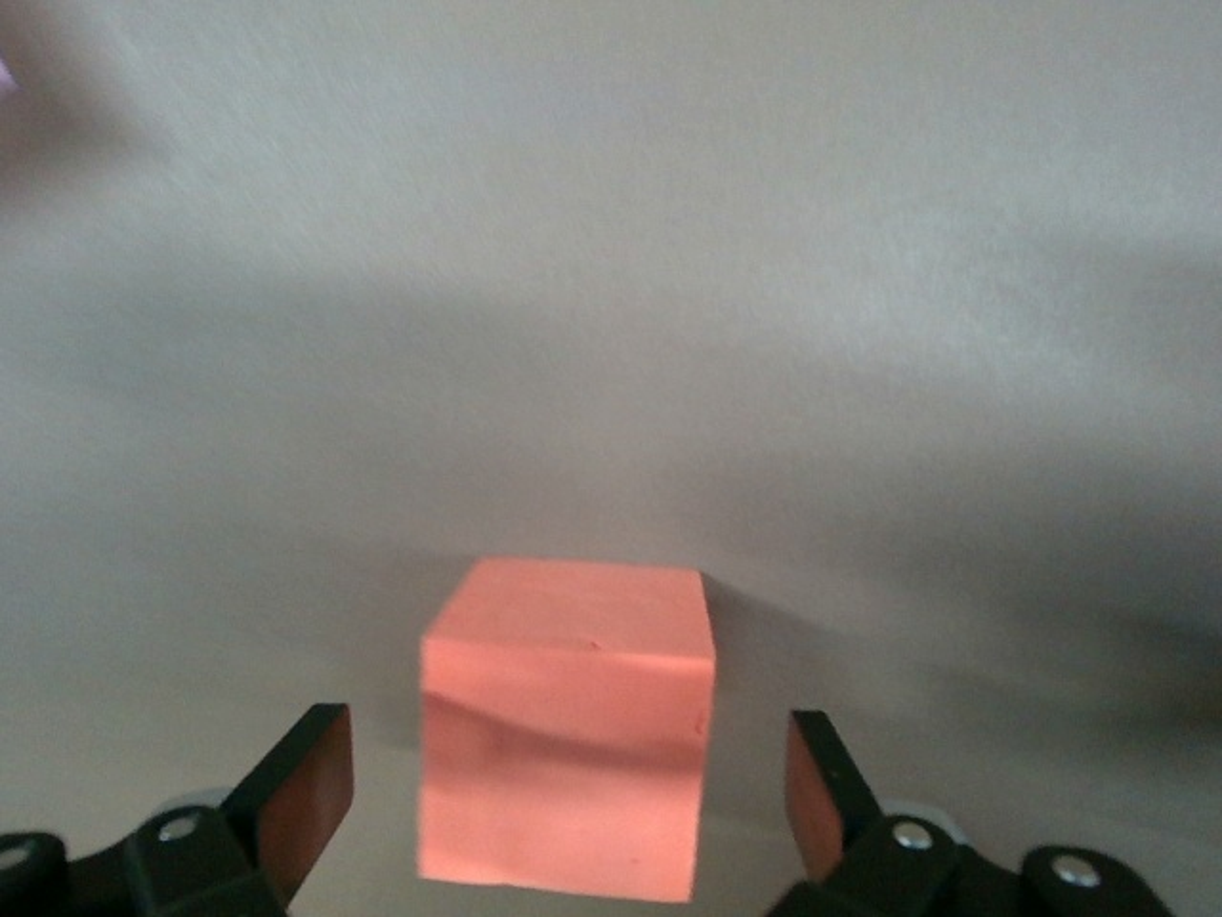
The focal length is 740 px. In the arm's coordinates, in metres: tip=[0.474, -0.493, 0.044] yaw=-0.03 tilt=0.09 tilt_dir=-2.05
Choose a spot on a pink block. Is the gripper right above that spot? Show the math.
Pink block: at (566, 673)
Spot straight below the gripper: (570, 746)
Offset right in the image ≈ 0.000 m
Offset up in the image ≈ 0.022 m
Image right, in the arm's axes = (cos(yaw), sin(yaw)) = (cos(-0.03), sin(-0.03)) = (1.000, -0.030)
Image up, in the arm's axes = (-sin(yaw), cos(yaw)) = (0.030, 1.000)
Move = offset right × image right + offset up × image up = 0.000 × (1.000, -0.030) + 0.022 × (0.030, 1.000) = (0.001, 0.022) m
Target = tip + move = (0.474, -0.493) + (0.001, 0.022) = (0.475, -0.471) m
Length of the move = √(0.001² + 0.022²) = 0.022 m
Lined up (within 0.02 m)? 0.022 ≥ 0.02, so no
